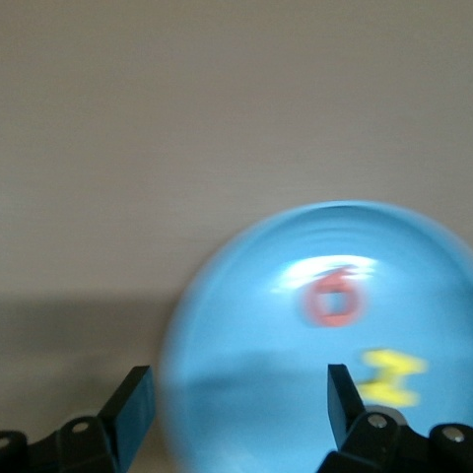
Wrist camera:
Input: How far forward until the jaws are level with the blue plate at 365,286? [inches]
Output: The approach depth from the fingertips to the blue plate at 365,286 is about 2.7 inches.
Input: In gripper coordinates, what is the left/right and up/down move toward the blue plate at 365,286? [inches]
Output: The in-plane displacement from the gripper axis to the blue plate at 365,286 amounts to 2.8 inches to the right and 0.9 inches up.
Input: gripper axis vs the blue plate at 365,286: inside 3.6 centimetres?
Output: No.
